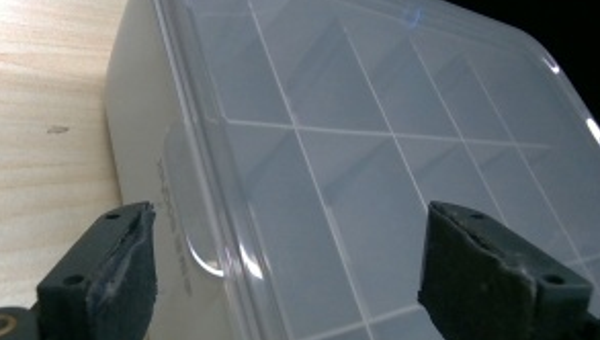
When the point at (236, 220) and the point at (58, 336) are compared by distance to the camera, the closer is the point at (58, 336).
Of the point at (60, 291) and the point at (89, 25), the more distant from the viewpoint is the point at (89, 25).
The real-world distance between the point at (89, 25) and the point at (123, 240) is approximately 18.5 cm.
The camera is separated from the point at (123, 240) by 8.1 cm.
From where the picture was taken, the point at (146, 168) is about 15.8 cm away.
Going straight from the point at (146, 168) to the point at (58, 336) covers 10.0 cm.
From the lens, the point at (287, 132) is about 18.4 cm away.
